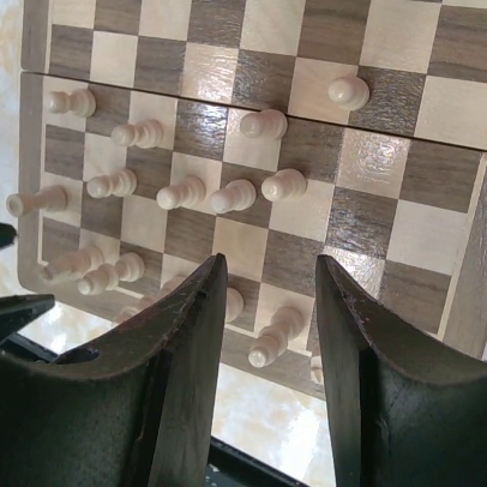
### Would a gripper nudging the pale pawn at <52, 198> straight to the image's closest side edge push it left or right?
left

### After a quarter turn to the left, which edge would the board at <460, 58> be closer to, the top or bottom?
top

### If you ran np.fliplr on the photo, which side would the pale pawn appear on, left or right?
right

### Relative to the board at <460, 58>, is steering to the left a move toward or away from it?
away from

